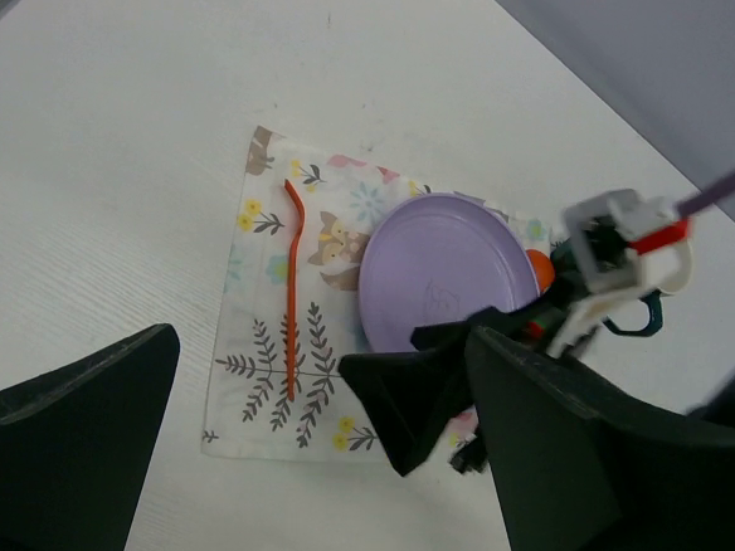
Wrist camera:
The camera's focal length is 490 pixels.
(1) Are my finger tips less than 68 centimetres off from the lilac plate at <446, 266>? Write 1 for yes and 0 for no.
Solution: 1
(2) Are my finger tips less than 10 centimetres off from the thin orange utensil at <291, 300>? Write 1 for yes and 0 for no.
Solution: 0
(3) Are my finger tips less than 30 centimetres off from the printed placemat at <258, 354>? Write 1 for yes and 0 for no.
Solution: 1
